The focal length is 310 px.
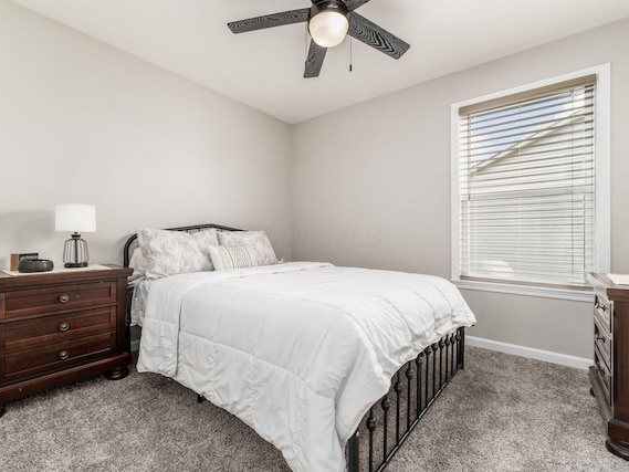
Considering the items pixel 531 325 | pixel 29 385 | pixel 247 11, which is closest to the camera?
pixel 29 385

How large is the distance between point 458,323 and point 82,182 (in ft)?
10.1

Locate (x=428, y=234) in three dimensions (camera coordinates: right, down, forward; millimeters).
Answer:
(1185, -10, 3286)

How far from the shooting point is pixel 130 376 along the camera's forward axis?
2343mm

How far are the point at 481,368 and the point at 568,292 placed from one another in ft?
3.14

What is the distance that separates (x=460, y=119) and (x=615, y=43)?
114 cm

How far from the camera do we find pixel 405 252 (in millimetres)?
3447

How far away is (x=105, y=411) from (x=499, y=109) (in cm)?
387

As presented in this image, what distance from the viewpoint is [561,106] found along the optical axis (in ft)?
8.71

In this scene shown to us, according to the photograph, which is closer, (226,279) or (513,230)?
(226,279)

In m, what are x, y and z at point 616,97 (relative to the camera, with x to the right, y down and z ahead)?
(2.26, -1.04, 2.38)

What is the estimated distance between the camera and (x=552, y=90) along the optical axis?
8.75 feet

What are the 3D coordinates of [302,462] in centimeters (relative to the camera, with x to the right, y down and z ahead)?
(-5, 87, 119)

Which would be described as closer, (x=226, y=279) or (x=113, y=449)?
(x=113, y=449)

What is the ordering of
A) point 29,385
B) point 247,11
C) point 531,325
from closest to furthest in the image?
point 29,385
point 247,11
point 531,325

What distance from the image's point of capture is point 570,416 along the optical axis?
1.87m

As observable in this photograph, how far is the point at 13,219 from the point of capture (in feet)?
7.28

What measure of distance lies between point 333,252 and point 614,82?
2.98 meters

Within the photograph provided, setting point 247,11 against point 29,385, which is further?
point 247,11

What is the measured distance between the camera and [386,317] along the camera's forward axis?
1.49 m

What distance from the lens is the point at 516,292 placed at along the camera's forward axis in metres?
2.82

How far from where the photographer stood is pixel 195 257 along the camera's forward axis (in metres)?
2.71

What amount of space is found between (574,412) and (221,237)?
2.98m
